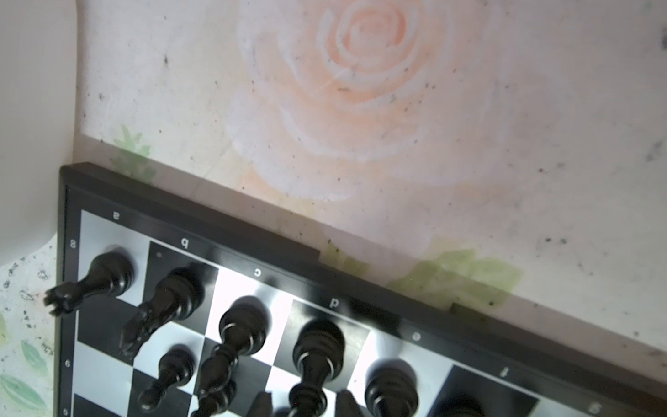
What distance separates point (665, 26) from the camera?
10.6 centimetres
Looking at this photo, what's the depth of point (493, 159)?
11.6 centimetres
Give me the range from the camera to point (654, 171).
11.2 centimetres
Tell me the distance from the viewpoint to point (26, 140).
10.3 centimetres
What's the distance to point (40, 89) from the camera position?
10.6 centimetres
